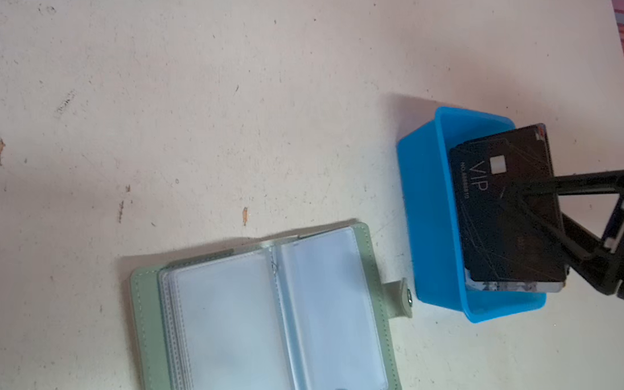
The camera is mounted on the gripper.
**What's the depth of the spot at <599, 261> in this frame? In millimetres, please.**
249

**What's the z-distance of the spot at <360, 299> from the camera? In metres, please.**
0.246

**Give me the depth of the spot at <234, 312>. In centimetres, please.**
18.4

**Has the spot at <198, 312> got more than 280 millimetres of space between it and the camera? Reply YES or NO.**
NO

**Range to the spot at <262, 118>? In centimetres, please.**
23.2

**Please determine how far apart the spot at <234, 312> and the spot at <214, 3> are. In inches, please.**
6.7

